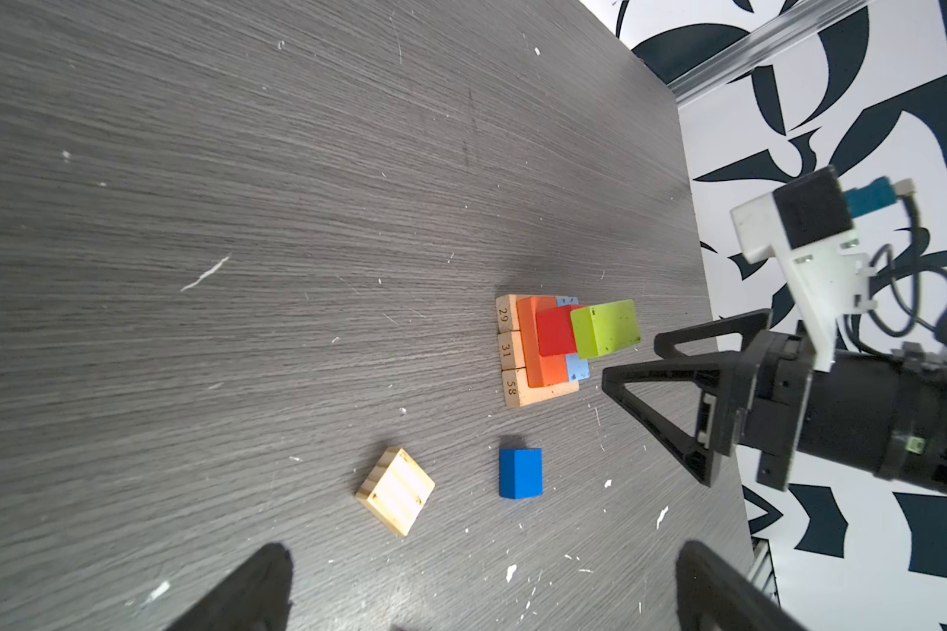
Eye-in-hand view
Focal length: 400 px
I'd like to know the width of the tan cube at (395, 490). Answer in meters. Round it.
0.03 meters
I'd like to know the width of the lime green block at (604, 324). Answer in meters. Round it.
0.03 meters
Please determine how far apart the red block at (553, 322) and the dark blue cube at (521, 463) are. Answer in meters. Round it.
0.09 meters
